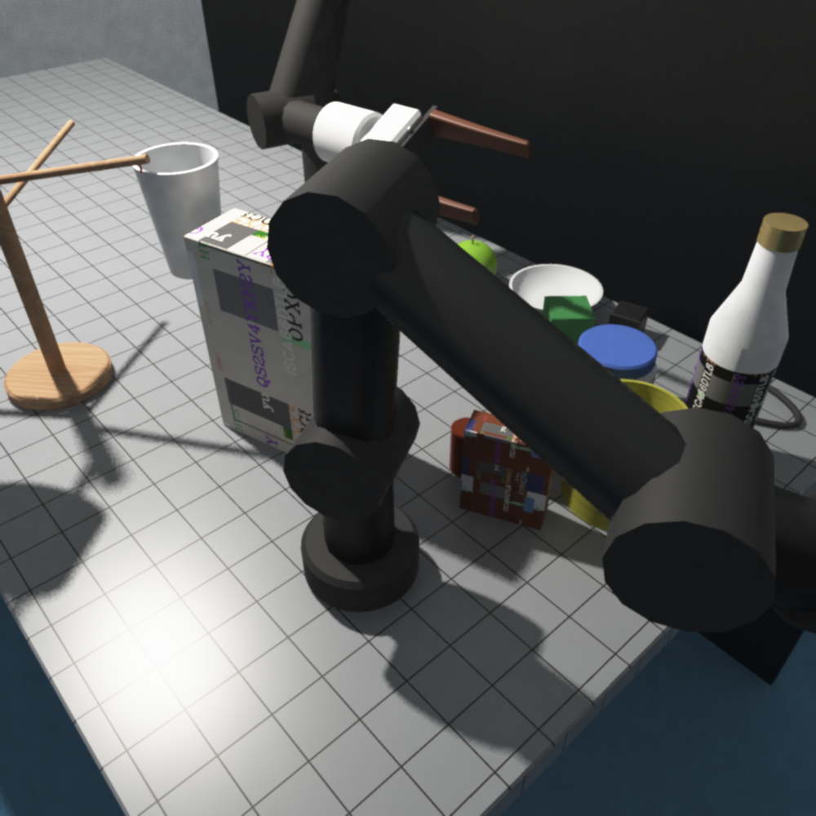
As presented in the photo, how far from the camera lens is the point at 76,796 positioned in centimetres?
120.1

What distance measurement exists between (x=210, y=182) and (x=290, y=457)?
0.933 feet

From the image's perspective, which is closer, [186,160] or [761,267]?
[761,267]

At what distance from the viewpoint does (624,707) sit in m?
1.315

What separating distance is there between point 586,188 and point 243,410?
0.745 meters

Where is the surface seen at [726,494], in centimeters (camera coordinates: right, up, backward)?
(13.0, -3.5, -30.5)

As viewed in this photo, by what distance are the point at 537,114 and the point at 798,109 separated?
410 millimetres

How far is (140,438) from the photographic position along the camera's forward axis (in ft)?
2.319

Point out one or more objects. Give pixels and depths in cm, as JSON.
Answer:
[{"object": "box", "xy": [503, 474], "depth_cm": 59.4}, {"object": "bottle", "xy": [749, 327], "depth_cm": 57.4}]

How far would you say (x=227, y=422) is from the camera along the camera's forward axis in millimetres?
715

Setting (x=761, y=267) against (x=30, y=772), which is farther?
(x=30, y=772)

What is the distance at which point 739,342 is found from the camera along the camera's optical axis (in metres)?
0.580

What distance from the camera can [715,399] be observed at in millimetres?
618

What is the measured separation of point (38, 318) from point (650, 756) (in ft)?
3.757

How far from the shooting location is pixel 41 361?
779 mm

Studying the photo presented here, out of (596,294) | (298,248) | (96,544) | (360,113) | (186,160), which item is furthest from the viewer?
(596,294)

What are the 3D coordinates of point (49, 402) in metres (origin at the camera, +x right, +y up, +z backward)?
(-0.351, 0.005, -0.730)

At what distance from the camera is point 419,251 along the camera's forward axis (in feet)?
1.192
